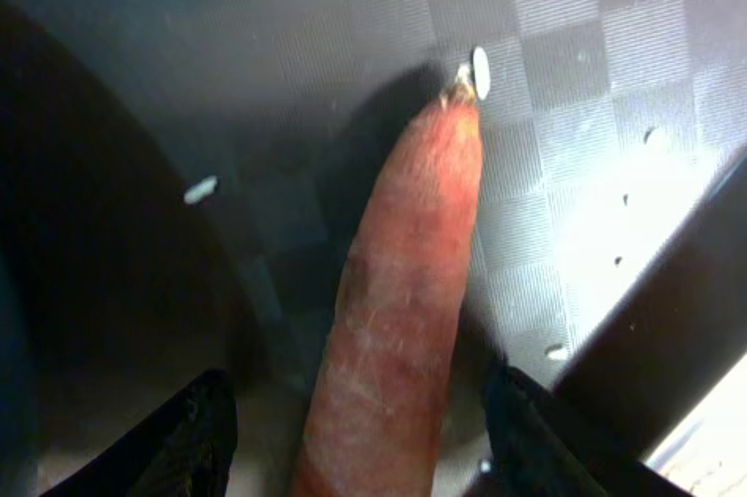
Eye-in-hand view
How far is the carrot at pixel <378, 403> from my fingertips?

0.9 in.

